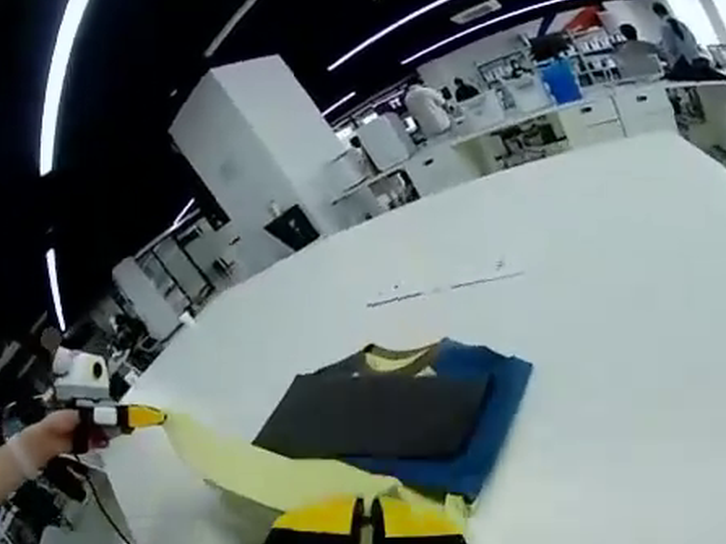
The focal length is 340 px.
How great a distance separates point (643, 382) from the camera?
202 mm

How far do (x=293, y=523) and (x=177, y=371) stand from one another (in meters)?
1.18

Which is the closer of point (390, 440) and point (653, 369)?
point (653, 369)

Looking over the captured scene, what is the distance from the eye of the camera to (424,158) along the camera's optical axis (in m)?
2.35

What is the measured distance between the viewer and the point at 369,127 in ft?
7.98

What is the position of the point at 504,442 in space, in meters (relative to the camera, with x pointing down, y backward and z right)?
(0.135, -0.238, 0.117)

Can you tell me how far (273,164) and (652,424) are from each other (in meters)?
3.08

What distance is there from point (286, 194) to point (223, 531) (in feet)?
9.61

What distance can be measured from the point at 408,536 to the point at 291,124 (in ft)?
11.31

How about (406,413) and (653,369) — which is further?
(406,413)

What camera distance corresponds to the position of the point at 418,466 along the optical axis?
0.828 ft

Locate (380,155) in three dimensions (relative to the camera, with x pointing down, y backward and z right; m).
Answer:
(-0.900, -2.521, 0.134)

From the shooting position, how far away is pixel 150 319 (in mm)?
5443

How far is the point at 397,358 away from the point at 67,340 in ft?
21.79

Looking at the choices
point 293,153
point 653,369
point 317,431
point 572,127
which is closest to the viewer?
point 653,369

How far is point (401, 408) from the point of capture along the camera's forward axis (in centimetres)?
33.2

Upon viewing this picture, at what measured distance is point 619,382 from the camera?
0.716 ft

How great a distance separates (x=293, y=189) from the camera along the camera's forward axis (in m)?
2.94

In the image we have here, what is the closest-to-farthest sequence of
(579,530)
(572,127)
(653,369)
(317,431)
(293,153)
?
1. (579,530)
2. (653,369)
3. (317,431)
4. (572,127)
5. (293,153)

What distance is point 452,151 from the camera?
2.26m

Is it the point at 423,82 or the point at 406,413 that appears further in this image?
the point at 423,82

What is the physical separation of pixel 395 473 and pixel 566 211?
0.51 metres

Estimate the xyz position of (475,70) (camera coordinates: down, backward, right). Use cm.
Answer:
(-399.0, -557.3, 208.9)
